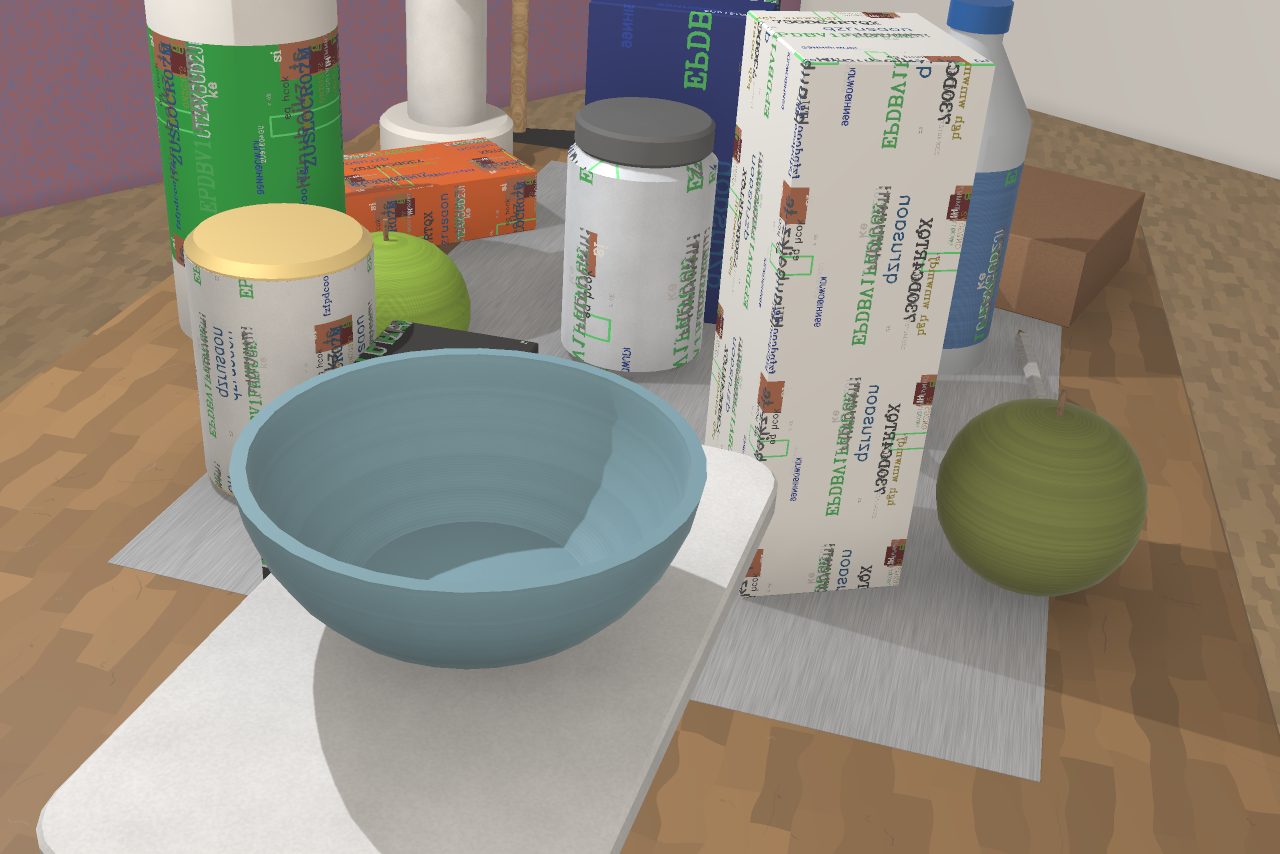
Input: Is it more than 100 centimeters from the camera to the box at (841,279)? True or false?
Output: false
Input: The point at (571,268) is how far from the camera?
Output: 69.5 centimeters
Input: the depth at the bowl at (468,501)?
Output: 31.2 centimeters
Input: The can at (272,310) — depth?
Output: 53.7 centimeters
Input: For this image, determine the depth of the point at (883,501).
Output: 54.1 centimeters
Input: Range to the point at (371,143)?
Output: 100.2 centimeters
Input: Distance of the jar at (638,234) from the lens?
Output: 66.6 centimeters
